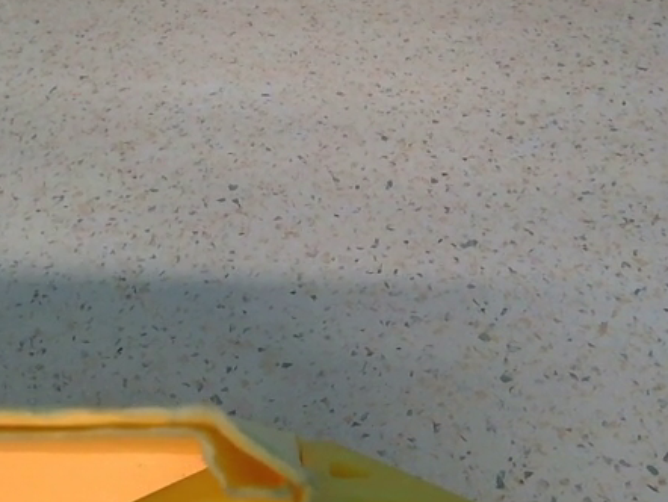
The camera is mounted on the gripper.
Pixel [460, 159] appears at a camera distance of 28.2 centimetres.
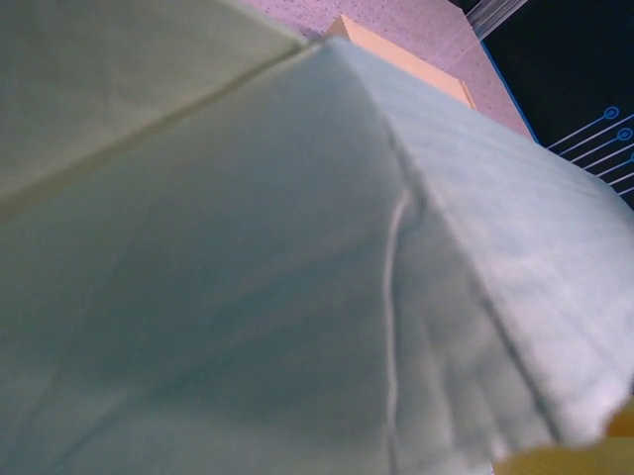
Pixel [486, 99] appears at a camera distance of 51.9 centimetres.
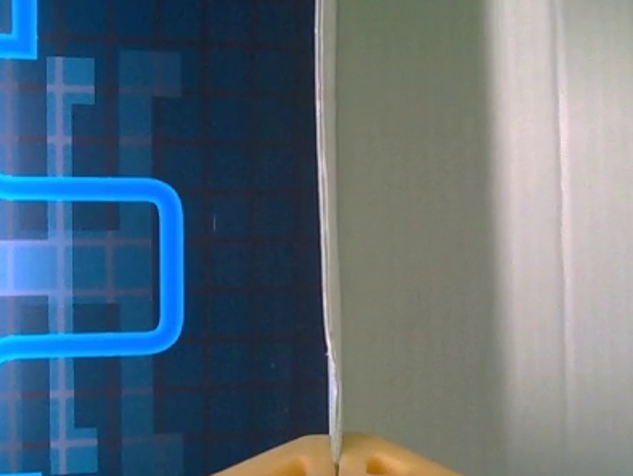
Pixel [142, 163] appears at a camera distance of 47.3 centimetres.
